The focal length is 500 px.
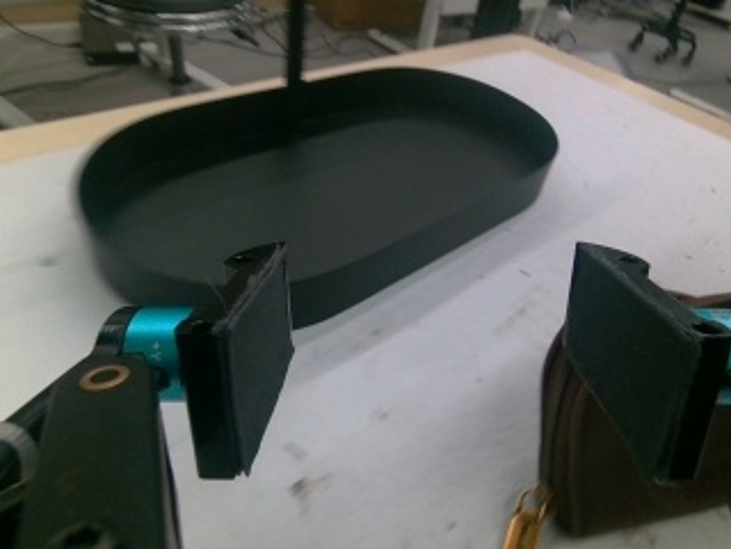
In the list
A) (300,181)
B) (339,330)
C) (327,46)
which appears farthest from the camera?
(327,46)

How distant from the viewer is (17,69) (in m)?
1.66

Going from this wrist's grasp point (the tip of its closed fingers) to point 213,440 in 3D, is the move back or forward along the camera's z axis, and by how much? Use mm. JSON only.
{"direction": "back", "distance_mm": 39}

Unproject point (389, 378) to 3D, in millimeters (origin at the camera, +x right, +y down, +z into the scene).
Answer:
(10, 42, 200)

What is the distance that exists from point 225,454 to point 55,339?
0.514 feet

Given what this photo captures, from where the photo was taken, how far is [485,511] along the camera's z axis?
16.5 cm

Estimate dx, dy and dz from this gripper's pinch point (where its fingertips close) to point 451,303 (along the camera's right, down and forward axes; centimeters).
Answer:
(2.6, 0.7, 12.5)

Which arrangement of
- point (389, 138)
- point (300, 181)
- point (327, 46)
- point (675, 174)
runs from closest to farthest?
point (300, 181) → point (389, 138) → point (675, 174) → point (327, 46)

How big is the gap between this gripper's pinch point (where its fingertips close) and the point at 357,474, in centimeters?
8.6

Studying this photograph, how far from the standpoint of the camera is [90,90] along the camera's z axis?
1624 millimetres

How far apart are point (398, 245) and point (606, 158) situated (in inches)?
9.62

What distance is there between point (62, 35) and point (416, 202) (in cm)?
218.5

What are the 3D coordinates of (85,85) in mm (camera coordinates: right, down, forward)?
(-918, -619, 1645)

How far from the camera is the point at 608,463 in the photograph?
153 millimetres

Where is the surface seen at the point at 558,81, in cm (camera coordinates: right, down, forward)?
(20.0, -20.0, 50.2)

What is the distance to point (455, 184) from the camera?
31.8 cm

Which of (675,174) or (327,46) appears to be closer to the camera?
(675,174)

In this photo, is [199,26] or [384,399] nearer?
[384,399]

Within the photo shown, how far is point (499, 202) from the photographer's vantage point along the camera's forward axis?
10.69 inches

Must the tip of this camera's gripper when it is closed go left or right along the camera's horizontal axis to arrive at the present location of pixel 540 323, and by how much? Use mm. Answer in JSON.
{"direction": "right", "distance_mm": 69}

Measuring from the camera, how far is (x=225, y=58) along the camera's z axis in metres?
1.96

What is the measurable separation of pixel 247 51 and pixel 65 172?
2.00 meters

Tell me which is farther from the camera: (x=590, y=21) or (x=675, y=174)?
(x=590, y=21)

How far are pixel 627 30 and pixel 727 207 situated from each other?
11.915ft

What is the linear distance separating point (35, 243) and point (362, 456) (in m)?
0.18

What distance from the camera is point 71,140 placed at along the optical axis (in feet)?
0.99

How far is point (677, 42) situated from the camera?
293.8 centimetres
